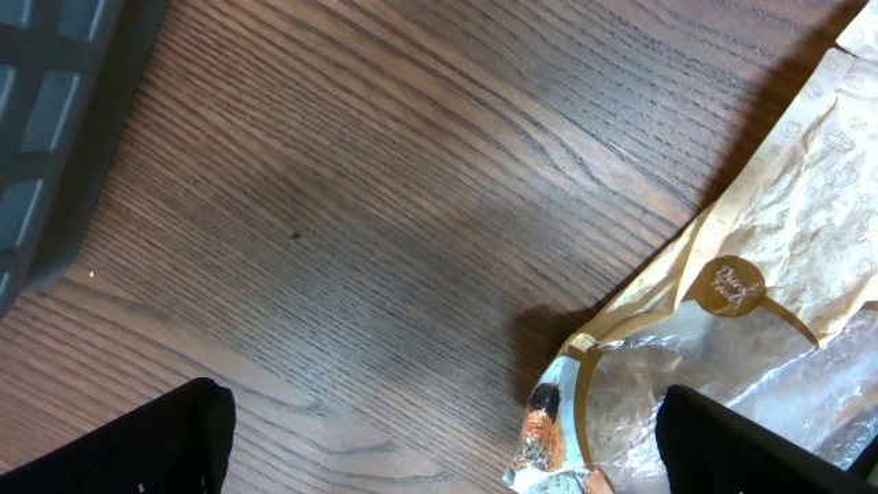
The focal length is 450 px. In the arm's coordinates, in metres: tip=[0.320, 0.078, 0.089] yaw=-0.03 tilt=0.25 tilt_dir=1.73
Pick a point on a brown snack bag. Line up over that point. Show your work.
Brown snack bag: pixel (738, 321)
Spot straight below the gripper: (450, 278)
Offset right in the image ≈ 0.105 m
Offset up in the image ≈ -0.006 m
Image right, in the arm's axes = (cos(yaw), sin(yaw)) = (cos(-0.03), sin(-0.03)) = (1.000, -0.030)
Image up, in the arm's axes = (-sin(yaw), cos(yaw)) = (0.030, 1.000)
Move = offset right × image right + offset up × image up = 0.105 × (1.000, -0.030) + (-0.006) × (0.030, 1.000) = (0.105, -0.009) m
New position = tip + move = (0.320, 0.078) + (0.105, -0.009) = (0.425, 0.069) m
Length of the move = √(0.105² + (-0.009)²) = 0.105 m
Lined up to begin with (within 0.02 m)? 0.105 ≥ 0.02, so no
